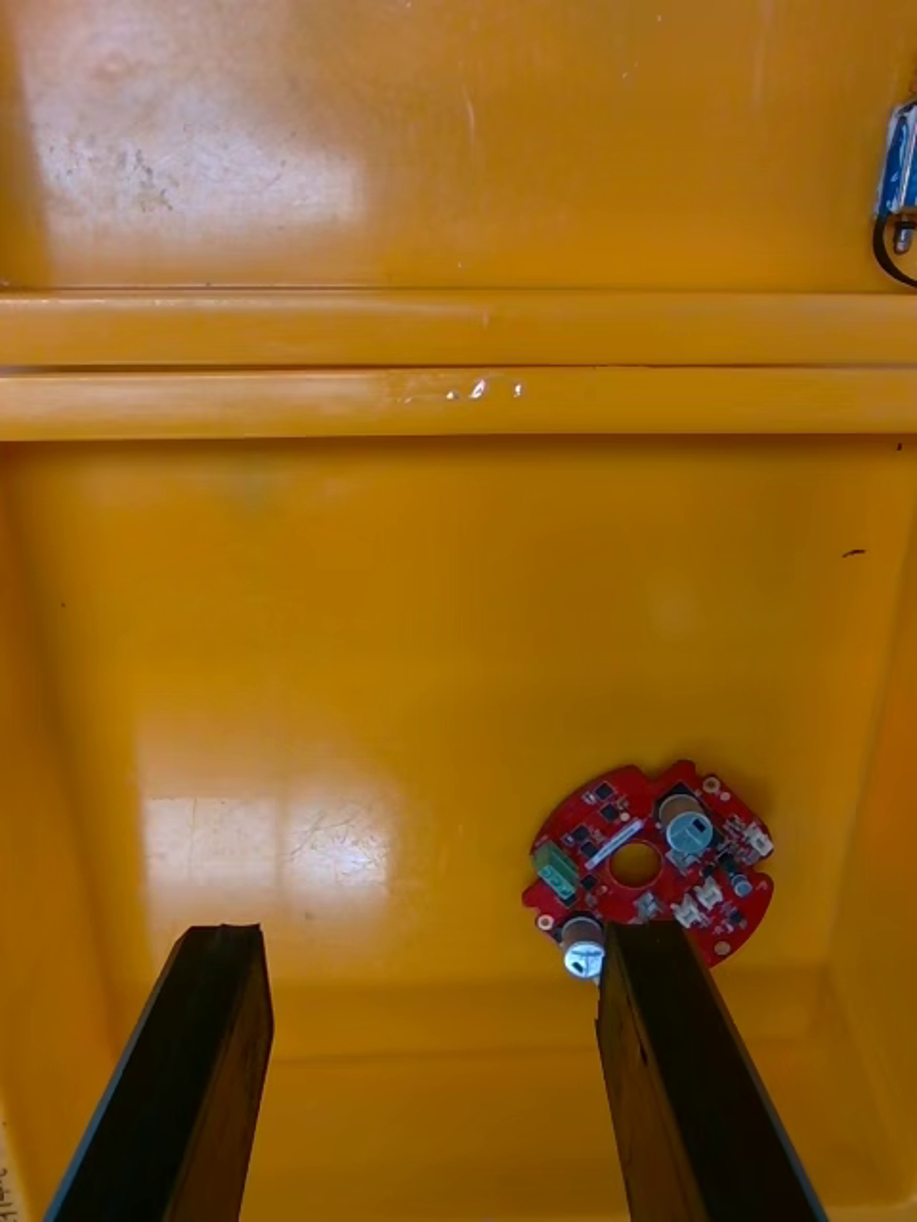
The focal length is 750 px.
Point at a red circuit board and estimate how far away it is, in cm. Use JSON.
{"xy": [702, 854], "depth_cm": 27.6}
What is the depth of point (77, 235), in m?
0.217
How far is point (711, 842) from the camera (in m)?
0.277
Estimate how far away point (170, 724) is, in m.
0.268
